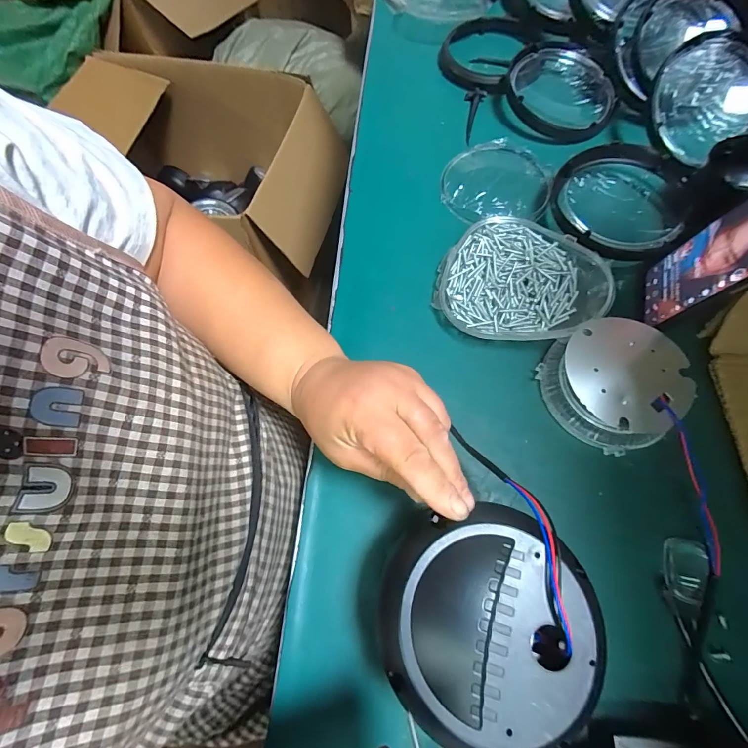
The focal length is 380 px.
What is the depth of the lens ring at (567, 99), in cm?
46.6
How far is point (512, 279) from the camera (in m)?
0.35
